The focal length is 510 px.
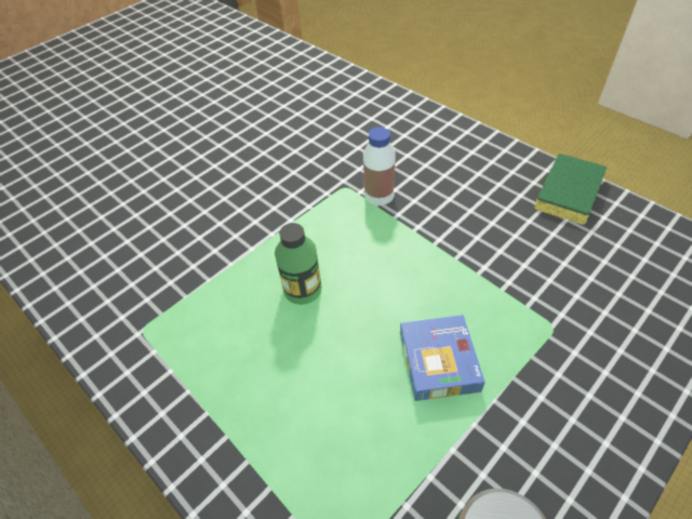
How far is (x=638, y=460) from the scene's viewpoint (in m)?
0.530

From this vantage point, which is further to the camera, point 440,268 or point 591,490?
point 440,268

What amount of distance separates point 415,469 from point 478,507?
5.21 inches

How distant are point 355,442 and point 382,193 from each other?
0.367 m

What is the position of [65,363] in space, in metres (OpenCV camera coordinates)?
(-0.349, 0.130, 0.635)

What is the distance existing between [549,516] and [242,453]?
0.319 metres

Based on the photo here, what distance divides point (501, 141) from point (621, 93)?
1.370 meters

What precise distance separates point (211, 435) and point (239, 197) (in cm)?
38.1

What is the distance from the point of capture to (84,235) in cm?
77.4

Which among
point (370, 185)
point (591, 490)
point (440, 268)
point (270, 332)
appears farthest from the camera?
point (370, 185)

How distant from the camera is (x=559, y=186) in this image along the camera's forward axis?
0.755 meters

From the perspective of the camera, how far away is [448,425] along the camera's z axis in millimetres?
563

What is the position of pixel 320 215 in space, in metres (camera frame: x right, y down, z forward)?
(-0.039, -0.066, 0.776)

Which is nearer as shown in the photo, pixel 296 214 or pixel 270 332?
pixel 270 332

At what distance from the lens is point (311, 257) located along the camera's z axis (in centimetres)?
61.9

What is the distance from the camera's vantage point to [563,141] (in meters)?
1.880

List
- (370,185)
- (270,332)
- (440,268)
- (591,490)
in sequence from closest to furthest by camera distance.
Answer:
1. (591,490)
2. (270,332)
3. (440,268)
4. (370,185)

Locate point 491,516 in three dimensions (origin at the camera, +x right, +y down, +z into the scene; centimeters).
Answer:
(11.5, 20.3, 40.4)

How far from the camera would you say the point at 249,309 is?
2.208 feet

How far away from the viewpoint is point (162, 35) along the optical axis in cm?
116.1

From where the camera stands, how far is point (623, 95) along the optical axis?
6.292 feet

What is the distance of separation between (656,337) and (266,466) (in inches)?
19.01

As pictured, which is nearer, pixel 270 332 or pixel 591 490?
pixel 591 490
